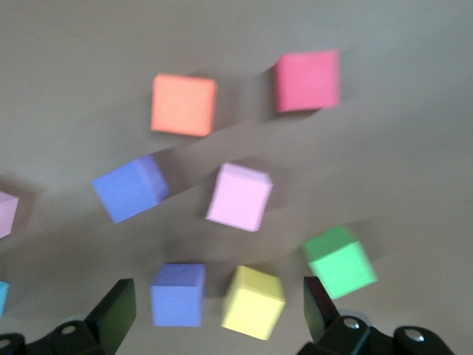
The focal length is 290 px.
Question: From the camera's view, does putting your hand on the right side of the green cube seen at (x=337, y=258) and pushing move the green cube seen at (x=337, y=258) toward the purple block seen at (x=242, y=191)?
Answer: yes

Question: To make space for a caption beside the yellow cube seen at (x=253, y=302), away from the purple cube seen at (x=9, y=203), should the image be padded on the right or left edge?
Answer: right

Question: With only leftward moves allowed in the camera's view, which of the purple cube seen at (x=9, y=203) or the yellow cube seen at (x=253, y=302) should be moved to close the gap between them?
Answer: the yellow cube

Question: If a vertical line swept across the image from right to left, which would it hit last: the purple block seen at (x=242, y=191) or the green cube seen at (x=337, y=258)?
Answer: the purple block

